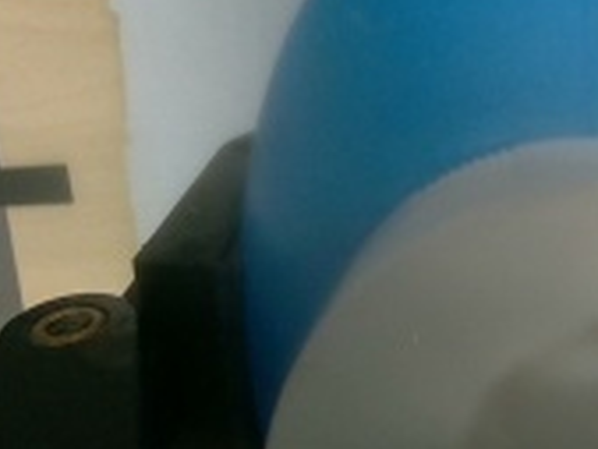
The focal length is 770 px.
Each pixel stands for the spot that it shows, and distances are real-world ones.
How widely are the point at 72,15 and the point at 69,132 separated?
2.43 inches

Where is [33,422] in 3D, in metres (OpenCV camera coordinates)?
(-0.024, 0.018, 0.079)

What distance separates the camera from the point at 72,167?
1.430 feet

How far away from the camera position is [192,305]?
94mm

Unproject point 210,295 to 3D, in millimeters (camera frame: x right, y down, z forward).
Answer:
(-10, 8, 94)

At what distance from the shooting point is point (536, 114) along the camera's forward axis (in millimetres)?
75

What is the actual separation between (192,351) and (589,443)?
0.053 m

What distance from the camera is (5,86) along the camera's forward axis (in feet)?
1.411

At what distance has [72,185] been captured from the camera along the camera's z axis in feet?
1.442

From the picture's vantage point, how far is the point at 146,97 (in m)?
0.400

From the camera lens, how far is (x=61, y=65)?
0.418 metres

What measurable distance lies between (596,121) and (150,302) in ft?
0.181

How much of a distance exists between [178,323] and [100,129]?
34.6cm

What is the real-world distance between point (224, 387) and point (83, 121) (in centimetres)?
35.2

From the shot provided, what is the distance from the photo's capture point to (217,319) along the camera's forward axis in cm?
9.4

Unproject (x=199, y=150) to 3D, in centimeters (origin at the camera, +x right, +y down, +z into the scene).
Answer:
(-4.8, -3.8, 40.2)

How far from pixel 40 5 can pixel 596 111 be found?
385 mm

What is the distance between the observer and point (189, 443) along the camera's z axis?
0.101m
